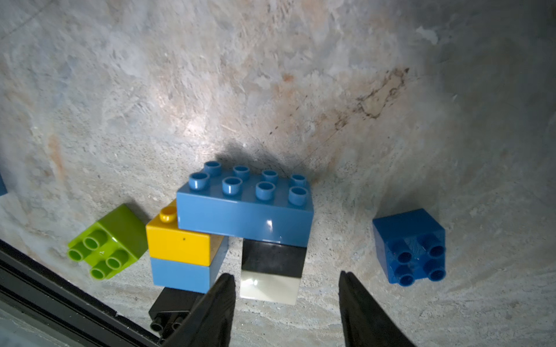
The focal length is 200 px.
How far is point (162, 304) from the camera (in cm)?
14.2
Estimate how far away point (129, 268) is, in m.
0.150
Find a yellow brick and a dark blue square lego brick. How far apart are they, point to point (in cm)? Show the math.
Yellow brick: at (174, 245), depth ≈ 10.5 cm
Dark blue square lego brick: at (410, 236), depth ≈ 10.8 cm
Difference across the image ≈ 12.8 cm
Depth difference = 10.8 - 10.5 = 0.3 cm
Straight-line distance = √(difference across the image² + depth difference²) = √(12.8² + 0.3²) = 12.8 cm
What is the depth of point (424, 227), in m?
0.110
